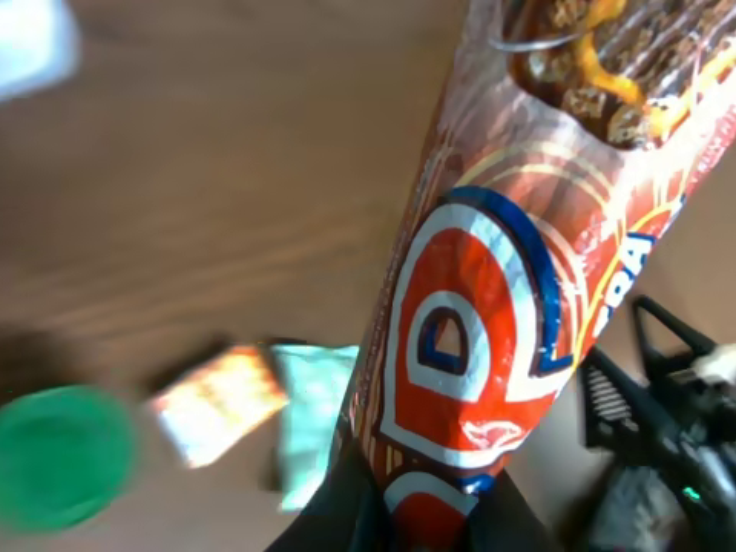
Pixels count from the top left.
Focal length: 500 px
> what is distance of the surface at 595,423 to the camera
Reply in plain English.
The surface at 595,423 lies at roughly 361 mm from the camera.
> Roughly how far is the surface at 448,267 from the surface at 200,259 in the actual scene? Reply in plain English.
The segment joining the surface at 448,267 and the surface at 200,259 has a length of 371 mm.
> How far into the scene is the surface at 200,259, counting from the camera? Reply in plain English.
From the look of it, the surface at 200,259 is 407 mm from the camera.
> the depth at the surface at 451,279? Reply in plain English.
In camera coordinates, the surface at 451,279 has a depth of 65 mm.
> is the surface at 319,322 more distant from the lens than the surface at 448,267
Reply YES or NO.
YES
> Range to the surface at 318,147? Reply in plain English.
The surface at 318,147 appears at a camera distance of 511 mm.
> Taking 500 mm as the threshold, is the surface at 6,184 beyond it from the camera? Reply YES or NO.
NO
